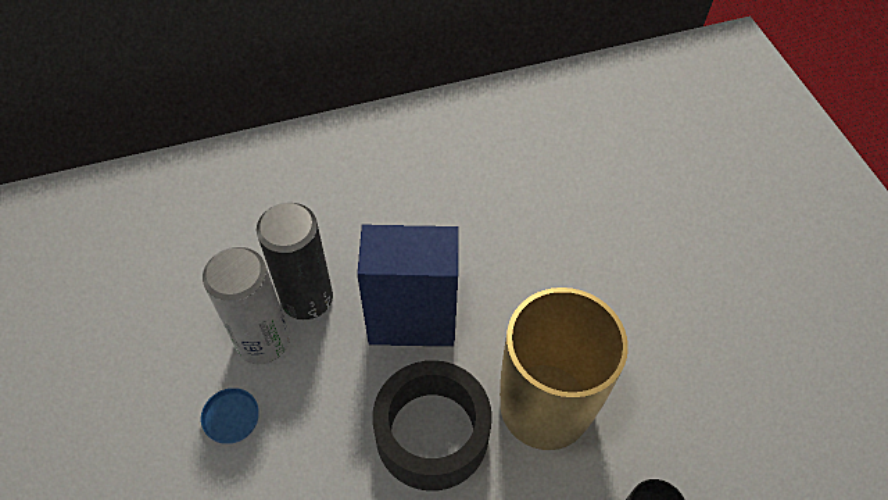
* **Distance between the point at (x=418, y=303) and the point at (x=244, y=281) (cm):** 15
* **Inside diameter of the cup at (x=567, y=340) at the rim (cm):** 9
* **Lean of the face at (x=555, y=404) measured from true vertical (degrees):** 0
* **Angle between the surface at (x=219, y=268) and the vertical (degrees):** 90
